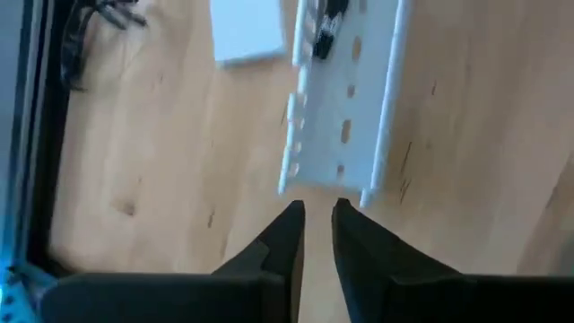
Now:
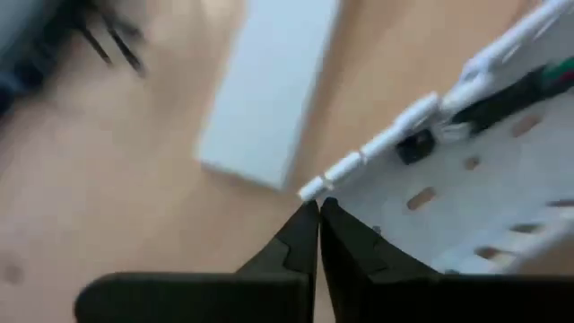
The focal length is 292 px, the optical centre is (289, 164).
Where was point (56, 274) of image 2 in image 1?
[159, 195]
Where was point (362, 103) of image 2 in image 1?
out of view
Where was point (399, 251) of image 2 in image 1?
on the gripper
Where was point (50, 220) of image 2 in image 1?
[135, 165]
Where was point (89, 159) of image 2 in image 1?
[141, 111]
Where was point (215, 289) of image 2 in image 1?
on the gripper
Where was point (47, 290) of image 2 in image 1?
[157, 207]
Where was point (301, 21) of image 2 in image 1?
out of view
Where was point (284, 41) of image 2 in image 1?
out of view
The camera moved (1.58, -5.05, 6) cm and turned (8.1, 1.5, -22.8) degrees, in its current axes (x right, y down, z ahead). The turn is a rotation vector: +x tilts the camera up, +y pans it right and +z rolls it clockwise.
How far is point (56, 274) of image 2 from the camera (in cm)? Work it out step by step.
Match in image 1: (159, 195)
Lens distortion: small
Without the rotation = (159, 195) rotated by (-8.1, -1.5, 22.8) degrees = (138, 181)
Parallax in y = 181 - 274 = -93 px
Pixels from centre = 181 - 164 = 17 px
Depth = (focal length × move down - pixels from centre × move ahead) / parallax = (292 × (-5.05) - 17 × 6) / (-93) = (-1474.6 - 102) / (-93) = -1576.6 / (-93) = 17.0 cm
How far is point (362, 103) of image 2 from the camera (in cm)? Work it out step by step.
Match in image 1: out of view, so can't triangulate
Depth by eye ≈ 13.7 cm
